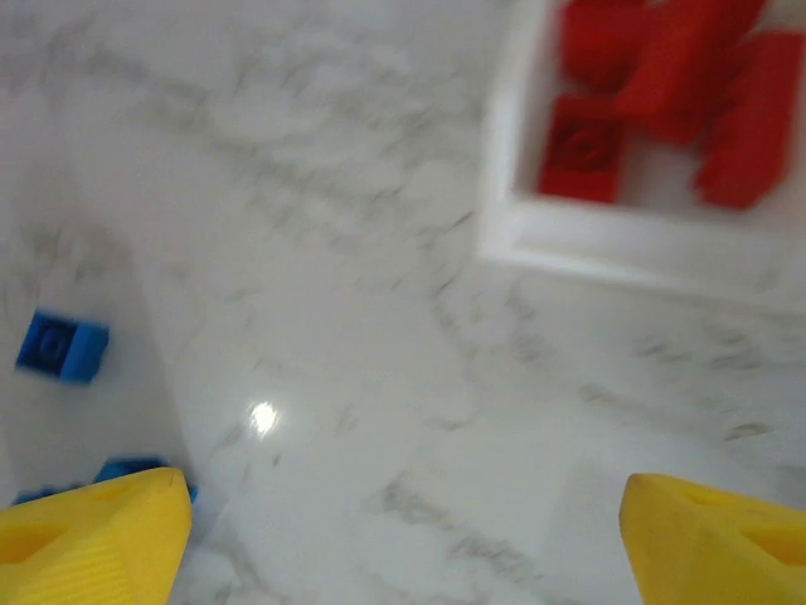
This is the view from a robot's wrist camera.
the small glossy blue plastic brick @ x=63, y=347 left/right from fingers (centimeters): left by 17.7
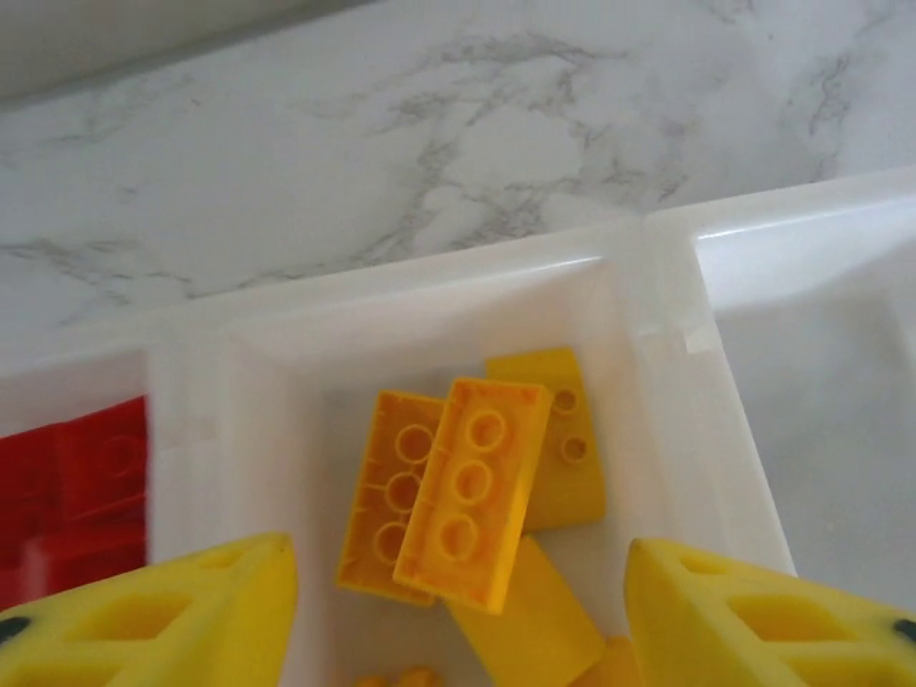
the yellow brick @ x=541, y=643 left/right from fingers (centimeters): right by 2.3
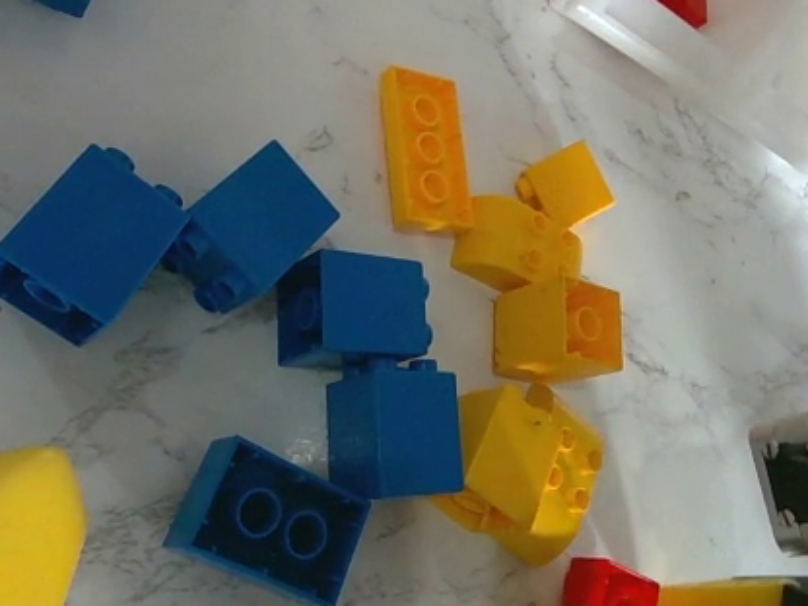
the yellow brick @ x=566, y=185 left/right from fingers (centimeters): right by 4.3
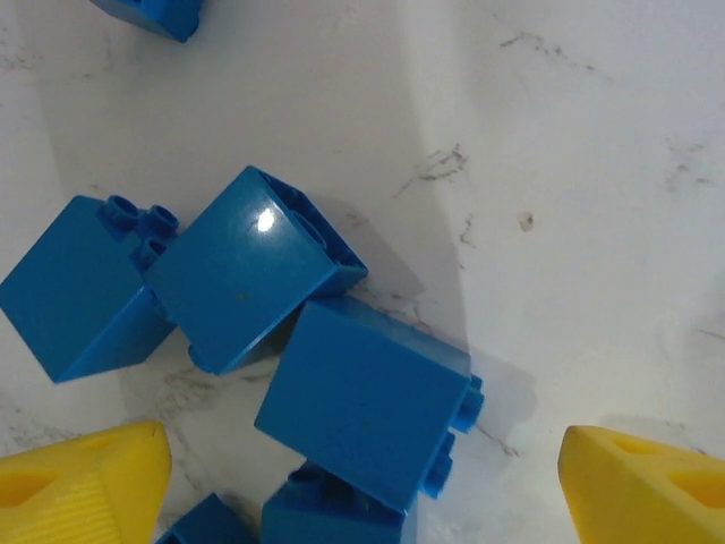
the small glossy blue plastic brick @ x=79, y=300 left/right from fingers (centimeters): left by 7.2
